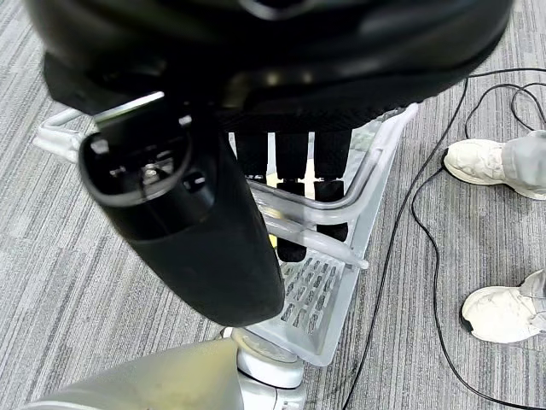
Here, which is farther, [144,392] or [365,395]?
[365,395]

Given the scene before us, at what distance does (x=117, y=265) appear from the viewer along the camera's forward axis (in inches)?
24.14

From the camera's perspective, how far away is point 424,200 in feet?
2.019

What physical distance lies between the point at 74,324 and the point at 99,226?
8.96 inches

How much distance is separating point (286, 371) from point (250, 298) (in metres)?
0.250

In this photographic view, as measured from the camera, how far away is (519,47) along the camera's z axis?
0.737 metres

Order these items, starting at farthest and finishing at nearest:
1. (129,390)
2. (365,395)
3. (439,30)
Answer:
(365,395) → (129,390) → (439,30)

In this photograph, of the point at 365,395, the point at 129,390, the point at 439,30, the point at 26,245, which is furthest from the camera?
the point at 26,245

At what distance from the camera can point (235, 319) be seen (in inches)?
3.31

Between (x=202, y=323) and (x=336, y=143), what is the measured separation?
56.7 centimetres

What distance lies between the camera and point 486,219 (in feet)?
1.959

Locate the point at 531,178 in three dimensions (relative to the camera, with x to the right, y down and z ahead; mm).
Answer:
(546, -73, 530)

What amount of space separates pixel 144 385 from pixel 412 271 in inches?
23.81

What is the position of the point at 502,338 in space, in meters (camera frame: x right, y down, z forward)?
(0.453, 0.247, 0.498)

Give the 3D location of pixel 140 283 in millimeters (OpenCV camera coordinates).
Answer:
(-311, 164, 601)

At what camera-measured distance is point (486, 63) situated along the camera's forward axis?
0.726m

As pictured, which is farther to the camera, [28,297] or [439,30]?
[28,297]

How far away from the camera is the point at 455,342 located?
0.528 meters

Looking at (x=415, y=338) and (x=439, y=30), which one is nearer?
(x=439, y=30)

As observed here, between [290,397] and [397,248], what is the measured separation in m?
0.426

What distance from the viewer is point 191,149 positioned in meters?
0.049

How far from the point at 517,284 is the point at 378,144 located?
0.651 meters

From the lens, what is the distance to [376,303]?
55.7cm
